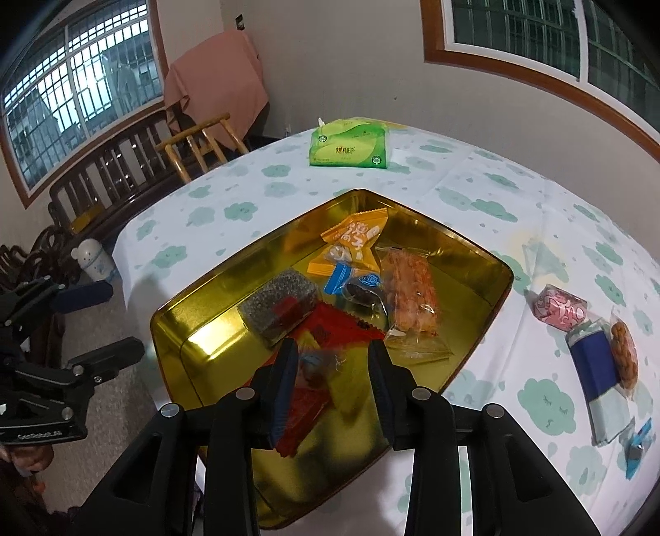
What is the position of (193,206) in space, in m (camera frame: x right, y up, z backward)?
(-0.241, 0.126, -0.384)

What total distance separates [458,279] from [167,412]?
0.767 feet

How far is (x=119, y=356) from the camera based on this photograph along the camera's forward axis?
104 millimetres

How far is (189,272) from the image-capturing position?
0.879 ft

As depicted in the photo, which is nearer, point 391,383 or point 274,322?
point 391,383

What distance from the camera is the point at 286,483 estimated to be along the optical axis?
12.2cm

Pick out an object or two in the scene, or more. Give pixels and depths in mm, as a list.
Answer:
- yellow-green snack (326, 367): 155 mm

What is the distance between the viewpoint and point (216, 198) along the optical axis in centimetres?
38.8

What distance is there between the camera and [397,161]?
407 mm

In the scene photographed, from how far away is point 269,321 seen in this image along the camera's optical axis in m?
0.180

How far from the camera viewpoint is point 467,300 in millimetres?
202

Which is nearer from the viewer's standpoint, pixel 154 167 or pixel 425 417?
pixel 425 417

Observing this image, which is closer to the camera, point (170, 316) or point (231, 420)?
point (231, 420)

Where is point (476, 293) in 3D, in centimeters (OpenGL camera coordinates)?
(13.2, -1.4, -20.4)

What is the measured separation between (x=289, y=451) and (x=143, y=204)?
2.322 meters

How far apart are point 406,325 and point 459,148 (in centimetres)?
48.1

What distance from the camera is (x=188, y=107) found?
1466mm

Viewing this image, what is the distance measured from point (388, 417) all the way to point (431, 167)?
42.4 cm
